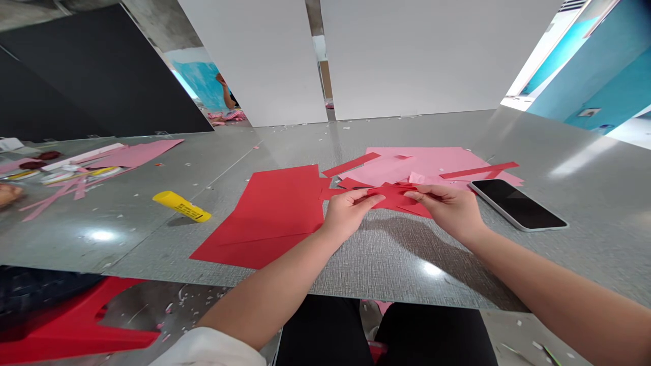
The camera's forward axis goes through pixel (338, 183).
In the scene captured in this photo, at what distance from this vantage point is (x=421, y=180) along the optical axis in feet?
1.31

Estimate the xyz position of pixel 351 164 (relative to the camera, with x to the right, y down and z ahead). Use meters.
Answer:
(0.042, -0.081, 0.501)

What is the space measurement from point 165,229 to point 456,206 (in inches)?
22.48

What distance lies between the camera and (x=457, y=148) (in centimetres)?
50.5

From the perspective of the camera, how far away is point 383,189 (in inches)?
9.30

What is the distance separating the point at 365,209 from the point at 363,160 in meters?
0.33

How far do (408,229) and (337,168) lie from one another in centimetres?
29.1

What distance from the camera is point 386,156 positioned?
510 mm

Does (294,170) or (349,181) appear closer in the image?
(349,181)

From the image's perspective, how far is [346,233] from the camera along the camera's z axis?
21.5 cm

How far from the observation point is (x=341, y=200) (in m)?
0.23

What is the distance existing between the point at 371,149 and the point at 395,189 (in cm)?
36.7

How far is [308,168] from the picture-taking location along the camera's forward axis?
0.50 m

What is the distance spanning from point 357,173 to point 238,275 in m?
0.37

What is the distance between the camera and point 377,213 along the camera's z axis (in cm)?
33.1

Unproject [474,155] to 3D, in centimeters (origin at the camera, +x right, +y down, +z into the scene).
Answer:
(39.9, -10.8, 46.4)

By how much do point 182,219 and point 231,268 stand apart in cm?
23.6

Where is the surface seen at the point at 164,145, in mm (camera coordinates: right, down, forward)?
(-873, -252, 801)

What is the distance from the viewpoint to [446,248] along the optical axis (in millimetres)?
262
